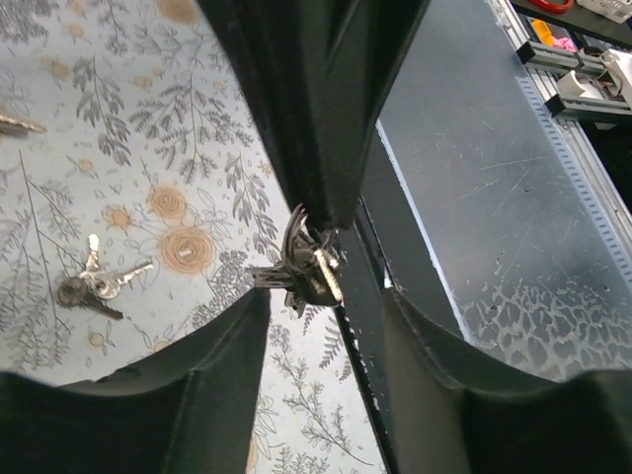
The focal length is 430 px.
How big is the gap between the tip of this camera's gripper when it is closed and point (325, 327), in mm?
211

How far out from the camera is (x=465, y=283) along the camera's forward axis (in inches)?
17.33

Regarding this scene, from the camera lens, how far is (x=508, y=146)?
1.930 ft

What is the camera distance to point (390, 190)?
44.8 cm

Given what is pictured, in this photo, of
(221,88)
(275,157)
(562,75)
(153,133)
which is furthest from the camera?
(562,75)

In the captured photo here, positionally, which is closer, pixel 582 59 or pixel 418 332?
pixel 418 332

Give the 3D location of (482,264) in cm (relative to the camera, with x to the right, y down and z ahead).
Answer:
(18.5, 3.0, 46.4)

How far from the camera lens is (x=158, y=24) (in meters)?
0.411

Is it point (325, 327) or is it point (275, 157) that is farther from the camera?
point (325, 327)

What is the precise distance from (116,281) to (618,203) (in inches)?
29.07

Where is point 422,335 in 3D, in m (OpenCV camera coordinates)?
(0.025, 0.023, 0.099)

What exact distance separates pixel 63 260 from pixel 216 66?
23.5cm

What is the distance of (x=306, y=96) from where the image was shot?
8.3cm

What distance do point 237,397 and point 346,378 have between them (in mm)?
257

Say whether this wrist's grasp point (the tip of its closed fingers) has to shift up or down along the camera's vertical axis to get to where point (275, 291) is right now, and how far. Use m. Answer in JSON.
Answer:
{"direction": "down", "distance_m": 0.024}

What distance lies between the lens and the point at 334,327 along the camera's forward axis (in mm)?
356

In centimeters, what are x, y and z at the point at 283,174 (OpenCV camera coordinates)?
(-0.7, -1.4, 9.5)

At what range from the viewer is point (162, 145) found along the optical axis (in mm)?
358

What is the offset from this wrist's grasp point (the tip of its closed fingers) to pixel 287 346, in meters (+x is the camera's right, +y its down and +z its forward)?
(-0.025, 0.065, 0.183)

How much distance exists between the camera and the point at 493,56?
0.685m

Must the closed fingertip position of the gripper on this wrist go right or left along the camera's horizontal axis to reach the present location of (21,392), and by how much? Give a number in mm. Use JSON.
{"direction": "left", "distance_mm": 28}

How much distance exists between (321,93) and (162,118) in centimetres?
32.1

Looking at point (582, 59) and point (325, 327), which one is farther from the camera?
point (582, 59)

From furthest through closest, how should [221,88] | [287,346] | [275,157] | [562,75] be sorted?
[562,75] > [221,88] > [287,346] > [275,157]

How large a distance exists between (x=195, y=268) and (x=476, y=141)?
1.352 feet

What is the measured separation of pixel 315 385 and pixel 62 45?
346 mm

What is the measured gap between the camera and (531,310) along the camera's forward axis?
1.536ft
